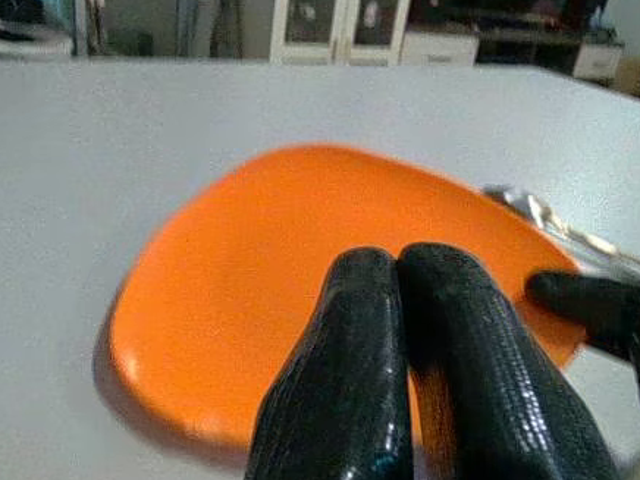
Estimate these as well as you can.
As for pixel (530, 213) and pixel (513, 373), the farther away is pixel (530, 213).
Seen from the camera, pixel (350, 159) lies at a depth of forty centimetres.
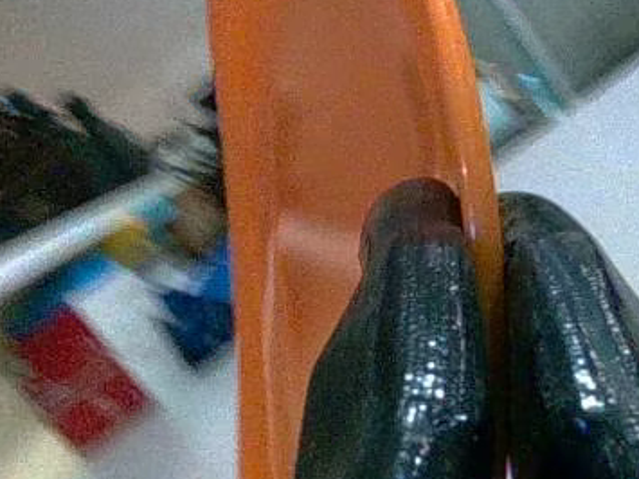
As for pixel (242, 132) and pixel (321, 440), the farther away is pixel (242, 132).
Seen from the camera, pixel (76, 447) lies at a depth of one hundred three centimetres.
